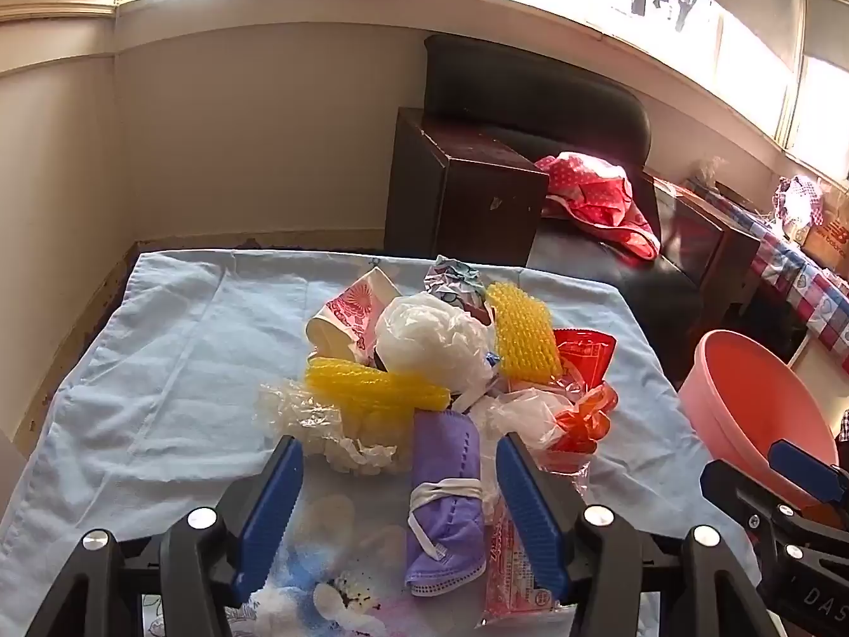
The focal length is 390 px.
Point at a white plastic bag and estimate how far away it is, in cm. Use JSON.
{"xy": [428, 337], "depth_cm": 20.4}
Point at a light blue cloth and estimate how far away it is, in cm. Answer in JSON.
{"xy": [149, 429], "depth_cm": 21.9}
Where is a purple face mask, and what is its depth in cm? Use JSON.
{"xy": [445, 561], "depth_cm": 16.2}
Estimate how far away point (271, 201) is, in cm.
124.2
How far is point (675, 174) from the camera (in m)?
1.383
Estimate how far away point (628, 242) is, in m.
0.839
